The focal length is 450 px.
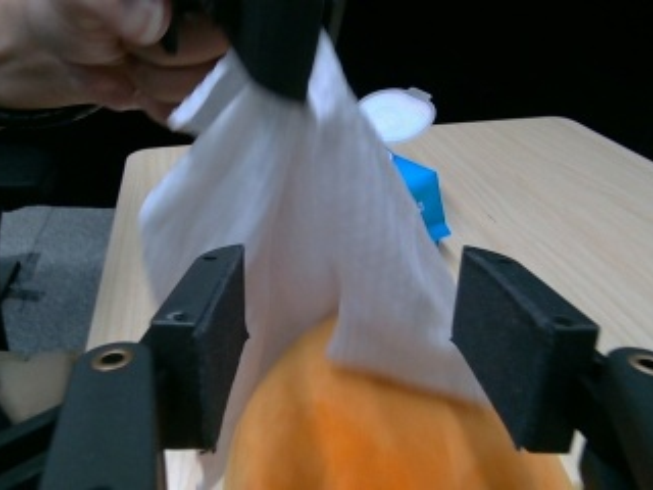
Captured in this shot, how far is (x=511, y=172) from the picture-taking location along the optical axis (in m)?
0.50

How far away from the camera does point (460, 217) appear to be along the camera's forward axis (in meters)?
0.42

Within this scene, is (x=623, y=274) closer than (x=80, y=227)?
Yes

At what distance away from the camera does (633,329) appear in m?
0.31

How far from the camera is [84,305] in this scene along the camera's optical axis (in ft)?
4.08

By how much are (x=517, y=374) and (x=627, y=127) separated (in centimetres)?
157.7

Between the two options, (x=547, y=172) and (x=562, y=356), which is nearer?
(x=562, y=356)

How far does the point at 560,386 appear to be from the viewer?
7.4 centimetres

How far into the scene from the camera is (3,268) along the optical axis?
1.33 m

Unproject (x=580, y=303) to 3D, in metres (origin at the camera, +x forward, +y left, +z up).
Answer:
(0.330, -0.184, -0.042)

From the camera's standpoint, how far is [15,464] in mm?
60

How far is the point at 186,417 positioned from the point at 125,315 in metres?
0.26

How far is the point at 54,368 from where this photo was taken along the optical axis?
35.4 cm

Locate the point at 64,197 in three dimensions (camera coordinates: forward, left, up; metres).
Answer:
(1.321, 0.805, 0.147)

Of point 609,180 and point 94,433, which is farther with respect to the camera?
point 609,180

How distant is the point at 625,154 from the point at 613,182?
9.2 centimetres

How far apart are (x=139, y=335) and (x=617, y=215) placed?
17.09 inches

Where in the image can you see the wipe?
(305, 223)
